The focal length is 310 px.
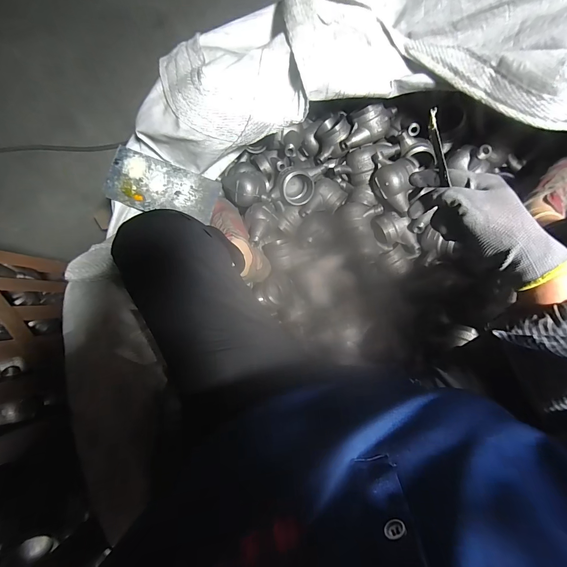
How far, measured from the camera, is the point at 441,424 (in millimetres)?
218

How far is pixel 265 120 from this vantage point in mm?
561

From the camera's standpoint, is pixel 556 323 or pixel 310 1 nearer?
pixel 556 323

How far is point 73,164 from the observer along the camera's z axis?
1.074 m

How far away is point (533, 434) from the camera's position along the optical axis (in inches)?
8.52

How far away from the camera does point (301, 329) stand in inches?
26.59

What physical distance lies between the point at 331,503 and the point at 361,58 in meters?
0.689

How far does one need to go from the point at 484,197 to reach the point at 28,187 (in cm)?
128.2

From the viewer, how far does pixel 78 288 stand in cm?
55.2

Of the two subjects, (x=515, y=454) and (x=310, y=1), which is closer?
(x=515, y=454)

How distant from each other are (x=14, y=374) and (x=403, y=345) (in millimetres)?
749

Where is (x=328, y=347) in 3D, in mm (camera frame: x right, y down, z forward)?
(94, 136, 644)

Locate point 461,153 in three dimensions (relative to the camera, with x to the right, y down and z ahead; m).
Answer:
(0.373, -0.273, 0.641)

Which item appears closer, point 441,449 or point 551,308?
point 441,449

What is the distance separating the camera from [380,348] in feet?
2.040

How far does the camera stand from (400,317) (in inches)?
25.88

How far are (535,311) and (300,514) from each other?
0.271 metres

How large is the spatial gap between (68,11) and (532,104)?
4.726 feet

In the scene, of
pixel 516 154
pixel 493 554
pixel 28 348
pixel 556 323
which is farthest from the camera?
pixel 516 154

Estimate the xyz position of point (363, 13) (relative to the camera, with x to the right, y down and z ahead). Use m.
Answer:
(0.154, -0.517, 0.585)

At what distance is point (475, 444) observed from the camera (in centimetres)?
20.3

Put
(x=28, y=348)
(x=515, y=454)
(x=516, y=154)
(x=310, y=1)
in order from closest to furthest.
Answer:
(x=515, y=454) < (x=310, y=1) < (x=28, y=348) < (x=516, y=154)

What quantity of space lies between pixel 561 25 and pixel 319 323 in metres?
0.594
